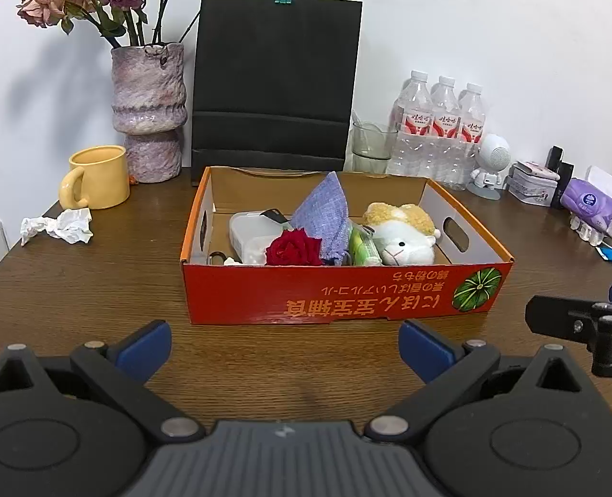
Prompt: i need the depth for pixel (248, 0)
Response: 44.8 cm

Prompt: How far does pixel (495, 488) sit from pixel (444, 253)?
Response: 45.7 cm

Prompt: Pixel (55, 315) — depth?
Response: 29.2 cm

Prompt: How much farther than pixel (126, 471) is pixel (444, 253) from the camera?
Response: 42.4 cm

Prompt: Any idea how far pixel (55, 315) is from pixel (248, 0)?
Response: 50.5 cm

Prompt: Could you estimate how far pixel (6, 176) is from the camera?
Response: 62.2 cm

